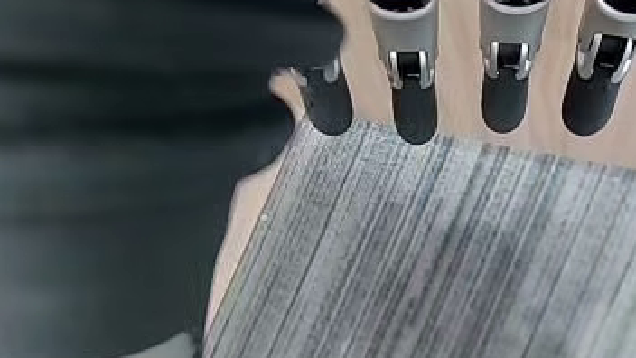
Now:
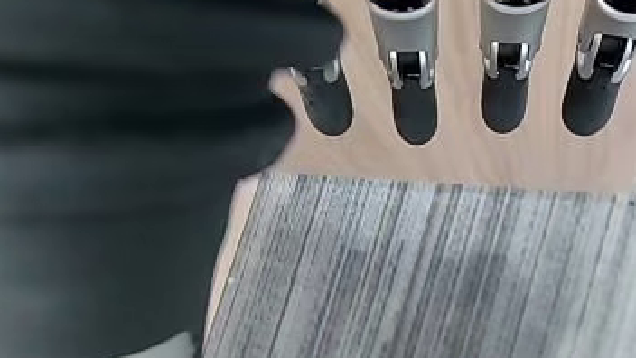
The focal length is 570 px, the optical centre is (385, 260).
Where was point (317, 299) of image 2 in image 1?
[348, 246]
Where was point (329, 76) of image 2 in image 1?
on the gripper
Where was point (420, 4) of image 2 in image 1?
on the gripper
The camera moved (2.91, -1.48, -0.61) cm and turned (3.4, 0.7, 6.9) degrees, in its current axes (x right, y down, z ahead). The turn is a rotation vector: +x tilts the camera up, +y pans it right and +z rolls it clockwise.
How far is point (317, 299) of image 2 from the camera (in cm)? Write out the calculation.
In image 1: (348, 246)
Lens distortion: small
Without the rotation = (348, 246) rotated by (-3.4, -0.7, -6.9) degrees = (342, 285)
Shift in x = 342 - 317 = 25 px
Pixels from centre = 342 - 385 = -43 px
Depth = (focal length * move right - pixels from centre * move ahead) / shift = (570 * 2.91 - (-43) * (-0.61)) / 25 = (1658.7 - 26.23) / 25 = 1632.47 / 25 = 65.3 cm
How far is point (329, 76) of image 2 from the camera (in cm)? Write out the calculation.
In image 1: it moves with the camera, so can't triangulate
Estimated depth ~ 14.6 cm
